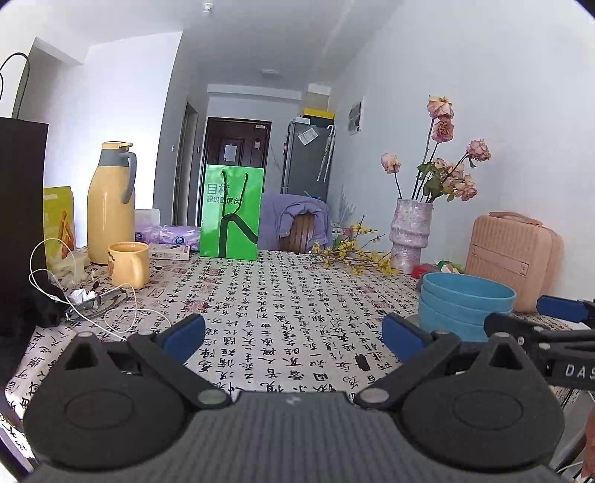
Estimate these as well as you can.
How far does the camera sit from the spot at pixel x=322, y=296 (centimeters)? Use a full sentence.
The camera is separated from the spot at pixel x=322, y=296 by 59.6 centimeters.
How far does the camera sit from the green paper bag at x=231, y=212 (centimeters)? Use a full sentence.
The camera is separated from the green paper bag at x=231, y=212 by 77.4 centimeters.
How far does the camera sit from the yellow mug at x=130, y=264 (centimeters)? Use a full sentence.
The camera is separated from the yellow mug at x=130, y=264 by 46.6 centimeters.
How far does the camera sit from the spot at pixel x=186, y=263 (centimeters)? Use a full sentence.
The camera is separated from the spot at pixel x=186, y=263 by 69.1 centimeters.
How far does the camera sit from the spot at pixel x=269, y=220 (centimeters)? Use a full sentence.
The camera is separated from the spot at pixel x=269, y=220 by 145.4 centimeters.
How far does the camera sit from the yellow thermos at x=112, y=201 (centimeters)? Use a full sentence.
The camera is separated from the yellow thermos at x=112, y=201 by 56.2 centimeters.
